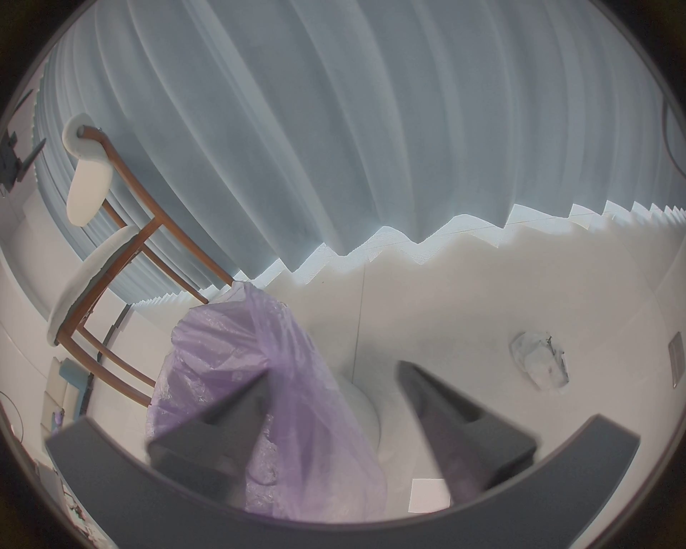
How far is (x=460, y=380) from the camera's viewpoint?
236 millimetres

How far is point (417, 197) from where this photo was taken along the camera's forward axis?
349 mm

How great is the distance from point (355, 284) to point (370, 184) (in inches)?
9.84

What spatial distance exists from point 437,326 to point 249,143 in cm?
55.9

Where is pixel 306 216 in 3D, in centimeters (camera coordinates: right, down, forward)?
(-10.4, -16.8, 51.4)

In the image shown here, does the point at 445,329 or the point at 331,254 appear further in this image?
the point at 331,254

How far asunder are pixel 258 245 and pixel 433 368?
2.015 feet

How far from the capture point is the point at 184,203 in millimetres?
418

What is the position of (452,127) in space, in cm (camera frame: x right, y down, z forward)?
(22.5, -30.0, 27.9)

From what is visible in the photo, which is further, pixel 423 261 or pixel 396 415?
pixel 423 261

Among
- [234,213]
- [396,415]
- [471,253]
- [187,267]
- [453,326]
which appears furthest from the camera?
[187,267]

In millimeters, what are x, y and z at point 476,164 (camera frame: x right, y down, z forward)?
(296, -243, 317)

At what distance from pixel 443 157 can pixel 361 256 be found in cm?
31.8

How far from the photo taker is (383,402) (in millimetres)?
264

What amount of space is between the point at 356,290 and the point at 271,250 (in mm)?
378

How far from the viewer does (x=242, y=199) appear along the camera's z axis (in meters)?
0.397

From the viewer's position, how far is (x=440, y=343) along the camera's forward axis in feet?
0.949

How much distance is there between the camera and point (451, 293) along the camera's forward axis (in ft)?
1.105

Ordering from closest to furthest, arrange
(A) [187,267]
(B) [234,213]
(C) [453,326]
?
(C) [453,326] < (B) [234,213] < (A) [187,267]

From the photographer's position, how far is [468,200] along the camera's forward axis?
0.393 meters

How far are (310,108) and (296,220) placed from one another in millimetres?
286

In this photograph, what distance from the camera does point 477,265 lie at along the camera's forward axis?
0.345m

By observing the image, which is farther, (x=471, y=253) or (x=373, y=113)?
(x=471, y=253)
